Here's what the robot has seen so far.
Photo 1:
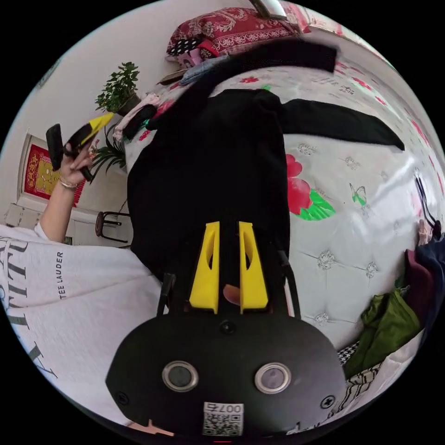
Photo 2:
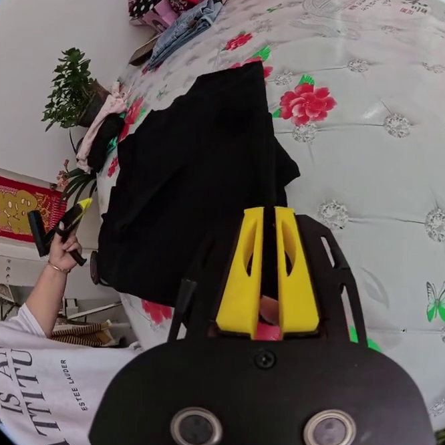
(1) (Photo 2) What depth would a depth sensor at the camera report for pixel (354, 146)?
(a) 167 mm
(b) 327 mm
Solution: a
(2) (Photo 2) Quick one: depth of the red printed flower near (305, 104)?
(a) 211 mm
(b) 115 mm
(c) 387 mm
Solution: a
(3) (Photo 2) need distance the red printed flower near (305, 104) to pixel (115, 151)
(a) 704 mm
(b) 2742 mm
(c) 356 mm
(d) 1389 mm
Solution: a
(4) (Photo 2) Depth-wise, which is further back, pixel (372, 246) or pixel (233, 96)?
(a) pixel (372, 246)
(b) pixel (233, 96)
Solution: b
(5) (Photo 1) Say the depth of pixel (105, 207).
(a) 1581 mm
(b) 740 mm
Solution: a
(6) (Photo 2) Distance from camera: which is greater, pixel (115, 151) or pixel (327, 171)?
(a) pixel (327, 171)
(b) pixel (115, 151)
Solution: b
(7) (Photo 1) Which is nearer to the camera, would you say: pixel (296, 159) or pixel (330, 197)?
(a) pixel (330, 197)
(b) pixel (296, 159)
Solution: a
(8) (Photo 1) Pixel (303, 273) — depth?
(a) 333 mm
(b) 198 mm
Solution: b
